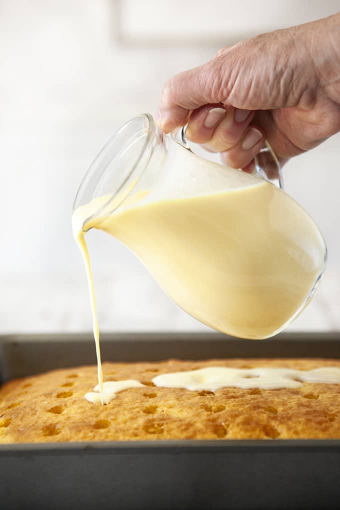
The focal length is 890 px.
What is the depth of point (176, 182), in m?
0.519
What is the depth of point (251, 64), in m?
0.553
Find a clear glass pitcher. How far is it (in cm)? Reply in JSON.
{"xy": [206, 230], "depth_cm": 51.9}
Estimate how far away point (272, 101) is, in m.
0.570
